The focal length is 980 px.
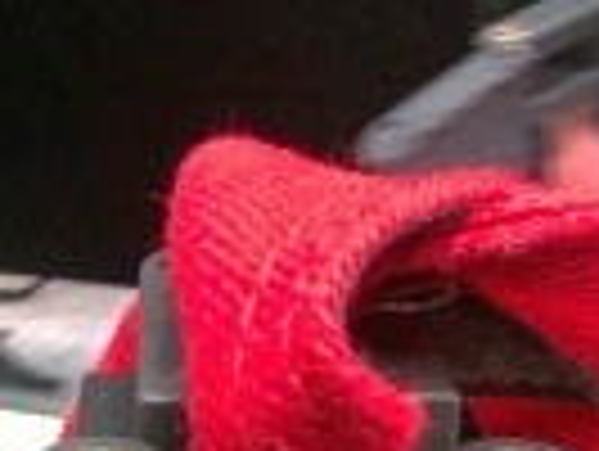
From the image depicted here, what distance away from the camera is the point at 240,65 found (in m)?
1.266

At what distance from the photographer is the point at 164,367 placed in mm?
88

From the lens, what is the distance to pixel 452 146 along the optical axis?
18.6 cm

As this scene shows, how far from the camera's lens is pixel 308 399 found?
2.64 inches

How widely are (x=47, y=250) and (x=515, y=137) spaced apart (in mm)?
1407

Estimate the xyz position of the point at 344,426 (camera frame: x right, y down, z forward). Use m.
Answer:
(0.003, 0.014, 0.067)

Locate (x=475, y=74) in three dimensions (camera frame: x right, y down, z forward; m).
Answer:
(0.032, -0.028, 0.193)

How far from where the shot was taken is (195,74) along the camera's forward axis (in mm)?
1291

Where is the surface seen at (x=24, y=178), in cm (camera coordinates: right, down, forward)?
(-42.4, -7.3, 146.9)

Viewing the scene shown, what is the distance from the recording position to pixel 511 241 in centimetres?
8.5

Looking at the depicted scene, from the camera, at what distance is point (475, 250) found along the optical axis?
85 mm

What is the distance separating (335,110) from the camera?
4.141 feet

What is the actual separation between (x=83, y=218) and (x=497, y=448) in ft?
4.722

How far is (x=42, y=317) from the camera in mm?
1799
